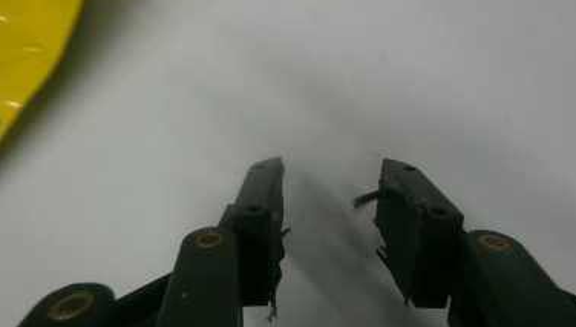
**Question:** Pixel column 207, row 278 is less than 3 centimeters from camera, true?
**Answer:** No

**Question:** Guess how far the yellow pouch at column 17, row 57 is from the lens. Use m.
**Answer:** 0.138 meters

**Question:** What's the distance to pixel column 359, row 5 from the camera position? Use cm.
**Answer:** 15.2 centimeters

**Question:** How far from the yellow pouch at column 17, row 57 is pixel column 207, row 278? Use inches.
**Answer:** 5.5 inches

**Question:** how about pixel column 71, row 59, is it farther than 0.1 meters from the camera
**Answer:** Yes

